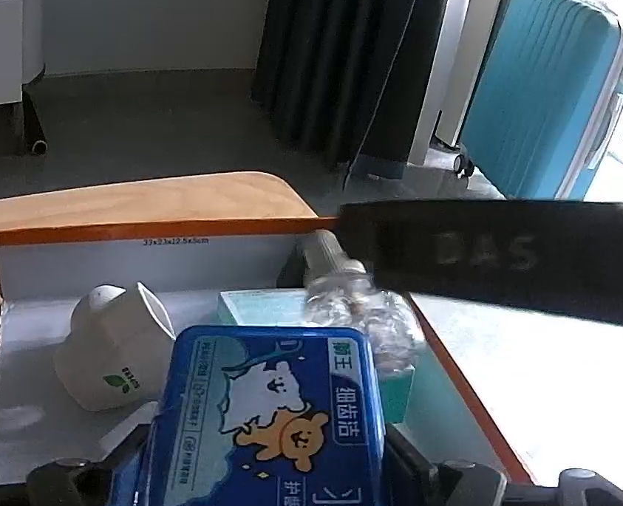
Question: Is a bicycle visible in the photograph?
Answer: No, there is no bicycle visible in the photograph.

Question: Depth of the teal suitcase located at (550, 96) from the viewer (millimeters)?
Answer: approx. 1202 millimetres

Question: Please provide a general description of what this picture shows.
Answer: The picture shows a blue case decorated with cartoon animals in front of a black gripper, with a white object bearing a green leaf logo, a clear item and a teal box in an open container behind it.

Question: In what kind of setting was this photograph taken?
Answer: Indoors, in a room with a grey floor

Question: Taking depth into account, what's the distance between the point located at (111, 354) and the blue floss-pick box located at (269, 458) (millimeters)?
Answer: approx. 136 millimetres

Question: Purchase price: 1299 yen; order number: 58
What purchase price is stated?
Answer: The stated purchase price is 1299 yen.

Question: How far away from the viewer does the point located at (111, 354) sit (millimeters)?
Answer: approx. 229 millimetres

